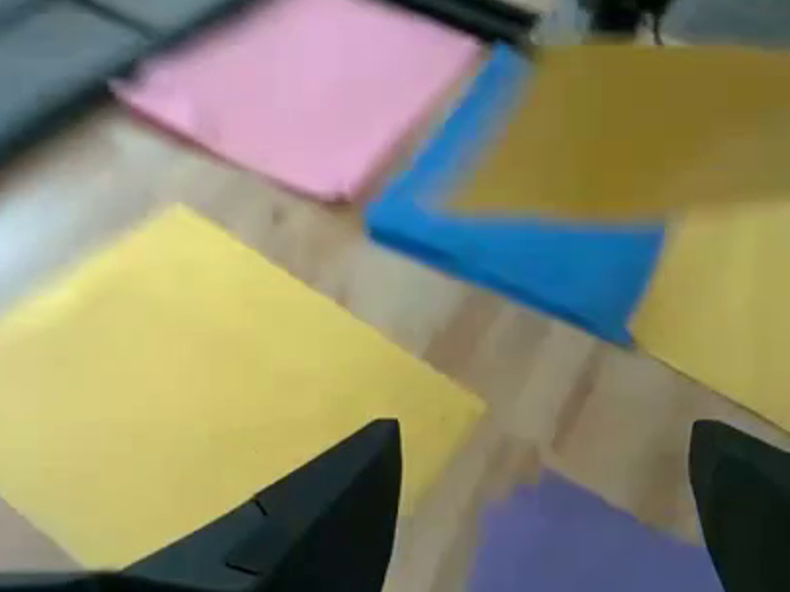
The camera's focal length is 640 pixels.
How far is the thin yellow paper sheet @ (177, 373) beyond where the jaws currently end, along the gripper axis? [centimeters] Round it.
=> 30 centimeters.
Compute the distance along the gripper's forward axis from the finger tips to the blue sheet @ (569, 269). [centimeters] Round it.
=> 44 centimeters.
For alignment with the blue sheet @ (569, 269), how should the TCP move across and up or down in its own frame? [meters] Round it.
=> Right by 0.06 meters and down by 0.07 meters.
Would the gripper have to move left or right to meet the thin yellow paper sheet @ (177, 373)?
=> Left.
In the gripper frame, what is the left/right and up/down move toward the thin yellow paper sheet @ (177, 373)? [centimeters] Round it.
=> Left by 22 centimeters and down by 11 centimeters.
